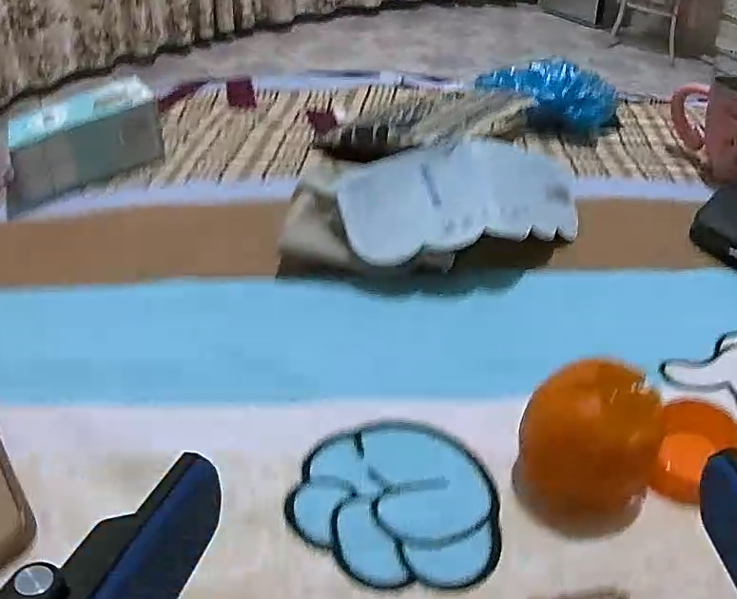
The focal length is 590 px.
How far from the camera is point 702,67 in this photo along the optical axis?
2108 mm

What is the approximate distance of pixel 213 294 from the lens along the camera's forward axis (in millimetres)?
275

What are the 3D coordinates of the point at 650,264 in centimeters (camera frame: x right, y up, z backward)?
(14.8, 1.9, -28.6)

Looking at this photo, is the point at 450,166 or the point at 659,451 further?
the point at 450,166

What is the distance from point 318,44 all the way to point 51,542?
2.245 metres

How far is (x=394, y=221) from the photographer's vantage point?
0.886ft

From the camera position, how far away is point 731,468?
8.7 cm

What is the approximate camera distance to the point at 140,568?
0.253 ft

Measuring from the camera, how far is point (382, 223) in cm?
27.0

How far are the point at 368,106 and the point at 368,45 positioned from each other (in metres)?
1.865

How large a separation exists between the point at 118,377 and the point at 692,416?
0.232m

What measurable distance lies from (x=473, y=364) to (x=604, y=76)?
2.042 meters

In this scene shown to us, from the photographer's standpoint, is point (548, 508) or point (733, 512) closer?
point (733, 512)

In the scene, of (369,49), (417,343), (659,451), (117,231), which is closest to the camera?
(659,451)

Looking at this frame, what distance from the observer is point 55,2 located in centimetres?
174.2

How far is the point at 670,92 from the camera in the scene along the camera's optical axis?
1.828 meters

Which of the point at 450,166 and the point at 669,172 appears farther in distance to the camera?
the point at 669,172

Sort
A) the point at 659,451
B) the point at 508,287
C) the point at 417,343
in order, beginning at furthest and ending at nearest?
1. the point at 508,287
2. the point at 417,343
3. the point at 659,451

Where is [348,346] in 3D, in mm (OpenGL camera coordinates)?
(-8, -20, -246)

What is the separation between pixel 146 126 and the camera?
366 mm

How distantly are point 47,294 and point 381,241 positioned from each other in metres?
0.179

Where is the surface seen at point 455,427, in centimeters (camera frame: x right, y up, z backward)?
(3.2, -4.7, -21.3)

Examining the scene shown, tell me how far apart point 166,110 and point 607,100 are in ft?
1.134
